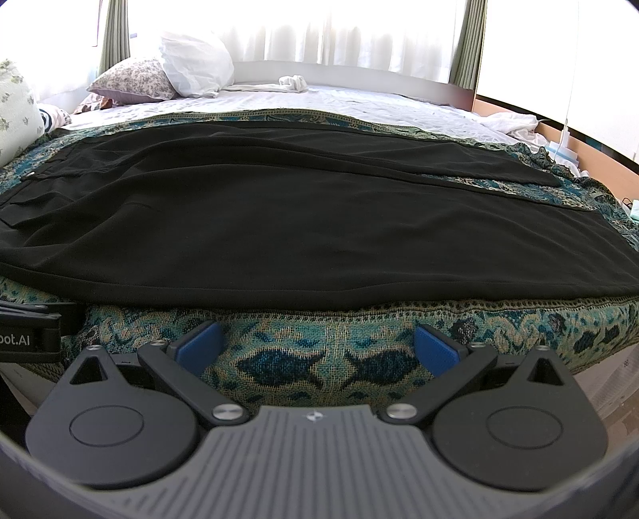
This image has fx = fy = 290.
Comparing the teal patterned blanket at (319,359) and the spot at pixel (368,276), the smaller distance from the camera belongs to the teal patterned blanket at (319,359).
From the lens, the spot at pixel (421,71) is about 1.54 meters away.
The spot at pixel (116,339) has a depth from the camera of 0.13 meters.
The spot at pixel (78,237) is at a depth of 0.18 meters.
